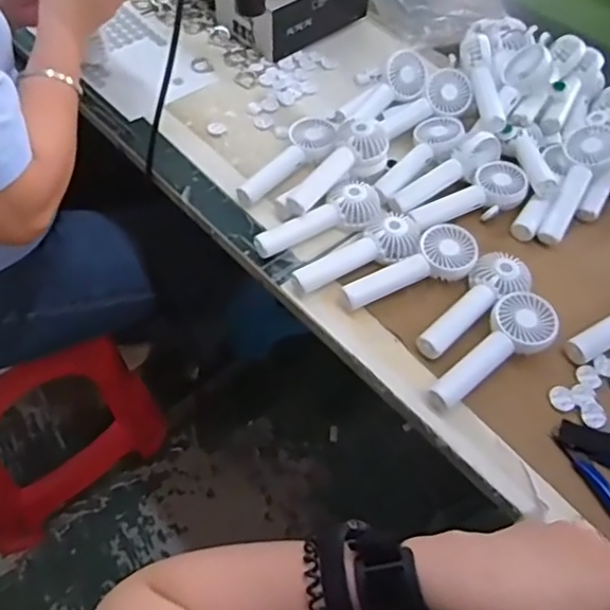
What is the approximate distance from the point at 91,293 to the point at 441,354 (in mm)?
445

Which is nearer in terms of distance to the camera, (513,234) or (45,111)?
(45,111)

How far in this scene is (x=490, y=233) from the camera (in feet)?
2.192

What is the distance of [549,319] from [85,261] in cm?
55.3

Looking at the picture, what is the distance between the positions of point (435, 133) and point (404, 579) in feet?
1.671

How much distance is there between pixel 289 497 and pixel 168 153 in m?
0.754

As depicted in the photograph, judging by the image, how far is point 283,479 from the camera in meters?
1.237

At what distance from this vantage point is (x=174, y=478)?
121.9cm

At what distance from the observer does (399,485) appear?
4.103 ft

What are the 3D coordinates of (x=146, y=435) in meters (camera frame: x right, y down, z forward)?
(-0.298, 0.245, 1.174)

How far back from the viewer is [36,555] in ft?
3.659

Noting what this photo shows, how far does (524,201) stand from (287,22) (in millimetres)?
390

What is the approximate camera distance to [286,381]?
132.7 cm

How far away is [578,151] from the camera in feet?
2.188

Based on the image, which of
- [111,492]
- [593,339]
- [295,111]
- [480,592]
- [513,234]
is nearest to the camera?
[480,592]

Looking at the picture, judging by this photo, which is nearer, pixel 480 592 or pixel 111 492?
pixel 480 592

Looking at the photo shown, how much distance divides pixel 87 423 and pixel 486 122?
98.8cm

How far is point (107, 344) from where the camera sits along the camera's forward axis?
0.973m

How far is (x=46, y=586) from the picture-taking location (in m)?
1.090

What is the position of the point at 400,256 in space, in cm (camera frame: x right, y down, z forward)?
(9.6, -4.9, 61.7)

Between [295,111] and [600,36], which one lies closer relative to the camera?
[295,111]

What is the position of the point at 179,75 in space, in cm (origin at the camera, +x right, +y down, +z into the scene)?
(-16.3, -29.9, 79.2)

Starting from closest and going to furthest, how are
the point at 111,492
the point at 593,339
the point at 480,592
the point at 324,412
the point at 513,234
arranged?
the point at 480,592, the point at 593,339, the point at 513,234, the point at 111,492, the point at 324,412
